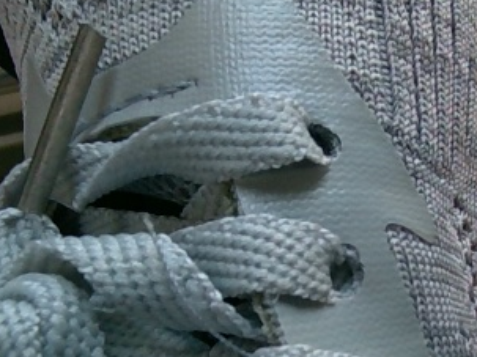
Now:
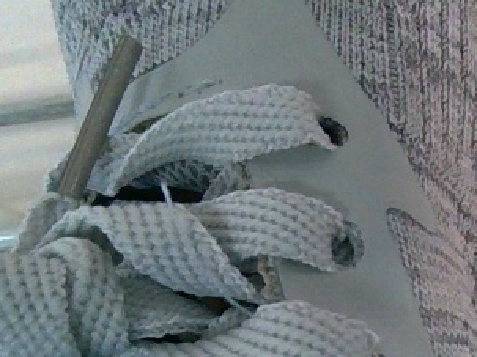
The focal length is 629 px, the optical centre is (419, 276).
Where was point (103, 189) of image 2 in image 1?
moved
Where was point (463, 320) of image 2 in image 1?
moved
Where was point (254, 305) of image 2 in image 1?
moved
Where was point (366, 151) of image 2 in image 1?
moved
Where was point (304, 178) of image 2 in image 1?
moved
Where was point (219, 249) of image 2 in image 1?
moved
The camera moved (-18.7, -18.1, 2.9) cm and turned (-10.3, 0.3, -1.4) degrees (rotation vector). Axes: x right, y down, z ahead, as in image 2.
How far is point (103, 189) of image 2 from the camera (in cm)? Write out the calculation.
Match in image 1: it moved, so can't triangulate
Depth ≈ 7.5 cm
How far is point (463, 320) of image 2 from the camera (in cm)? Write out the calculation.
Match in image 1: it moved, so can't triangulate
Depth ≈ 8.3 cm
